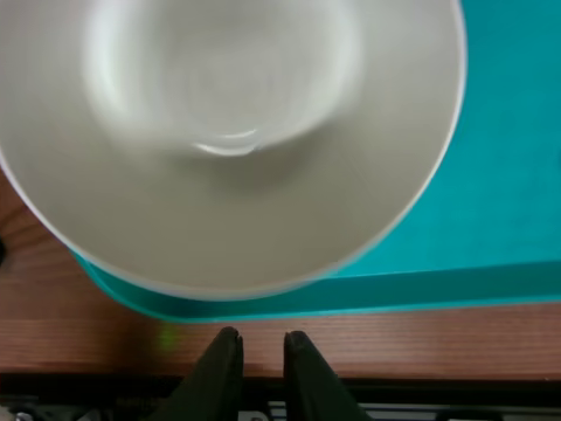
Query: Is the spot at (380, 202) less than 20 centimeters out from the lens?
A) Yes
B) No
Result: A
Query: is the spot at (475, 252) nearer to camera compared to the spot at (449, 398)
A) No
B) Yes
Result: B
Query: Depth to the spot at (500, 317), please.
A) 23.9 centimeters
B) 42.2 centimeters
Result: A
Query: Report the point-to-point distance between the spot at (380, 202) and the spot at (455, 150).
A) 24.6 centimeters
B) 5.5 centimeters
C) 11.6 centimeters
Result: B
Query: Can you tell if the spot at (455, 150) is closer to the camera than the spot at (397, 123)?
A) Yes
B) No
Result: B
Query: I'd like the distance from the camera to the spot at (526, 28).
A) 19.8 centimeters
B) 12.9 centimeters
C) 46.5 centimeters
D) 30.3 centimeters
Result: B
